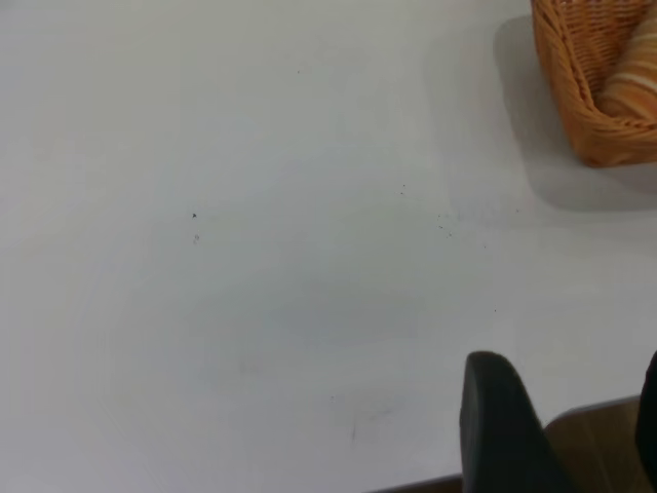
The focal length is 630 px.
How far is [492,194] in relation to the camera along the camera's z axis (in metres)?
0.49

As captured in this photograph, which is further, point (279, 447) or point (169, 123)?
point (169, 123)

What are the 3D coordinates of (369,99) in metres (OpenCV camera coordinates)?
(0.029, -0.133, 0.539)

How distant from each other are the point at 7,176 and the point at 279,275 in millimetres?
247

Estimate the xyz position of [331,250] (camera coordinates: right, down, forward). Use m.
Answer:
(-0.003, -0.003, 0.476)

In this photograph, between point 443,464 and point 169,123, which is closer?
point 443,464

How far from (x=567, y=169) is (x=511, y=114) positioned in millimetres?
66

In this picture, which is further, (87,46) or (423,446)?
(87,46)

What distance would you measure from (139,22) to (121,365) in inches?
13.10

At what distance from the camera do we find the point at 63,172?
1.708 feet

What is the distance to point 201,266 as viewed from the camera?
1.556ft

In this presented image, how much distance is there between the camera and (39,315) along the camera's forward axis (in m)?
0.47

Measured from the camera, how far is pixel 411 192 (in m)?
0.49

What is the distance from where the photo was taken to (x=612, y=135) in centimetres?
40.5

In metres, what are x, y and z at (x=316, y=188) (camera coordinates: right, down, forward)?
(-0.015, -0.052, 0.501)

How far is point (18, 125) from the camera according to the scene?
1.792 ft

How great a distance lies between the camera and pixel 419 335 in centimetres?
44.5

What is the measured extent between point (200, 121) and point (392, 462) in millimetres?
317

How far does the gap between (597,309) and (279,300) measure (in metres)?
0.23

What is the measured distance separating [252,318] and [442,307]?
13.8 cm

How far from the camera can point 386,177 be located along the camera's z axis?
503 mm
